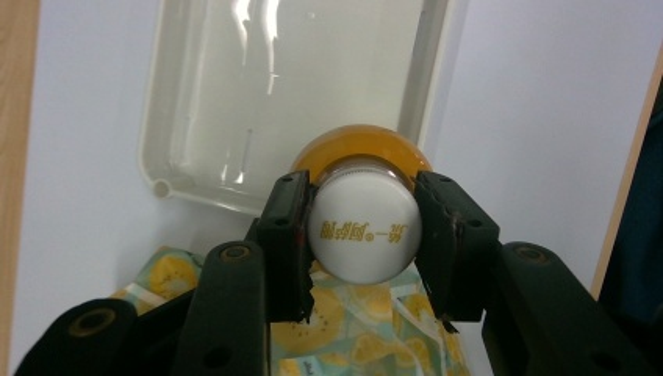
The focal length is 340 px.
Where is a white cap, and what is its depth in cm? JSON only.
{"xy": [365, 220], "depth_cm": 9.1}
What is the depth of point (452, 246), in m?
0.07
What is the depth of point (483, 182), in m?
0.27
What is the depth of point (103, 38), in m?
0.29
